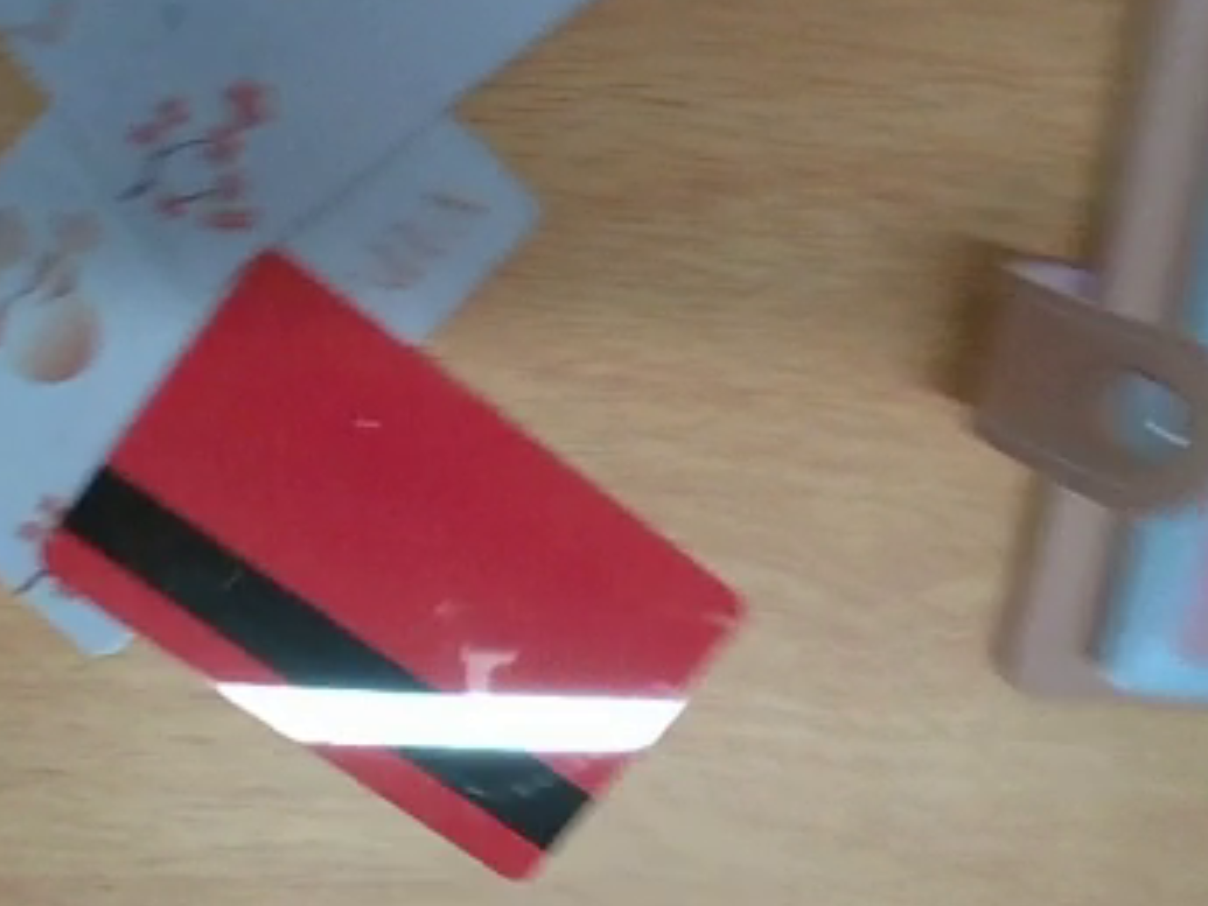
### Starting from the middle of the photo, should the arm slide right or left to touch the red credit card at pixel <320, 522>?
left

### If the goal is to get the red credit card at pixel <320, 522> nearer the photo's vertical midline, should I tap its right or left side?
left

